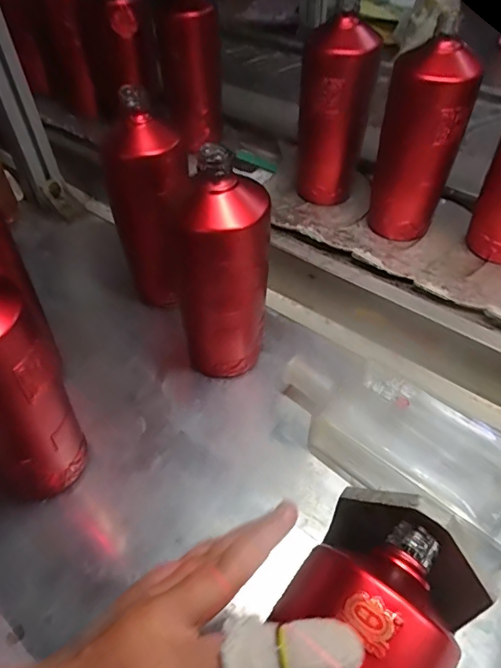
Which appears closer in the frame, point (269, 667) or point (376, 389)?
point (269, 667)

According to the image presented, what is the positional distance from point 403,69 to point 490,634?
1.636 feet

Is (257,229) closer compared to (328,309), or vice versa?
(257,229)

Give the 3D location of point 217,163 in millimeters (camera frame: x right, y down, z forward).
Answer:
(-25, -125, 360)

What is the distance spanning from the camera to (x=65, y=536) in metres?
0.368

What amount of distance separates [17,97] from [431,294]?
59.1cm

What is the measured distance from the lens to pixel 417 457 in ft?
1.195

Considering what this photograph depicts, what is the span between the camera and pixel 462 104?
19.09 inches

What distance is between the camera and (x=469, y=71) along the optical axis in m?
0.473

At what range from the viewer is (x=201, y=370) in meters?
0.477

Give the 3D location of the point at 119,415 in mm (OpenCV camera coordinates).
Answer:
(-124, 77, 441)

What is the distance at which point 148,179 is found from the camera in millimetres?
457

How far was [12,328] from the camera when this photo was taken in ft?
0.901

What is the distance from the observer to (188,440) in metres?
0.428

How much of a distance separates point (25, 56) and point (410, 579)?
0.951 metres

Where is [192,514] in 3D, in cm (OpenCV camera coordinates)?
(-4.8, 15.1, 38.5)

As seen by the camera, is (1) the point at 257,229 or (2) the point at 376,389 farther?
(2) the point at 376,389

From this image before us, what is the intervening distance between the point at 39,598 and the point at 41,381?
0.544 feet

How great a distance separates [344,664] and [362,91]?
0.572 meters

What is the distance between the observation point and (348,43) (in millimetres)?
541

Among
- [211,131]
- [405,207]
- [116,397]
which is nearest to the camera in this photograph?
[116,397]

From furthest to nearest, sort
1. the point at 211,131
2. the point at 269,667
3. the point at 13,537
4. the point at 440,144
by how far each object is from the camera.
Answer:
the point at 211,131, the point at 440,144, the point at 13,537, the point at 269,667

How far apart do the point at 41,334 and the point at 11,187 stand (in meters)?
0.503
